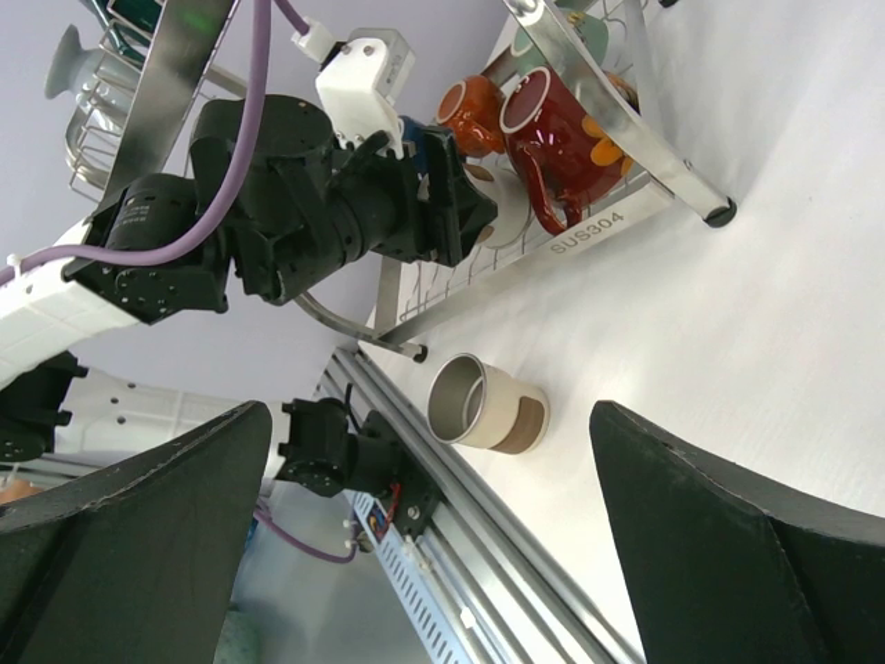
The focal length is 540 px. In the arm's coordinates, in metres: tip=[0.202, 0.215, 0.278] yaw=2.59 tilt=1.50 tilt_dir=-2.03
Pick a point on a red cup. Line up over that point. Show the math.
Red cup: pixel (570, 165)
Spot straight below the gripper: (817, 544)
Gap right in the picture ≈ -0.039 m
Gap up in the picture ≈ 0.265 m
Picture right, in the arm's axes = (cos(yaw), sin(yaw)) = (cos(2.59), sin(2.59)) = (-0.852, 0.524)
Picture up, in the arm's axes = (-sin(yaw), cos(yaw)) = (-0.524, -0.852)
Move = gap right · picture right + gap up · picture up = -0.039 · (-0.852, 0.524) + 0.265 · (-0.524, -0.852) = (-0.106, -0.246) m
Target = tip + move = (0.202, 0.215) + (-0.106, -0.246) = (0.096, -0.031) m
Length of the move = √((-0.106)² + (-0.246)²) = 0.268 m
Lined up before moving (within 0.02 m)? 0.268 ≥ 0.02, so no
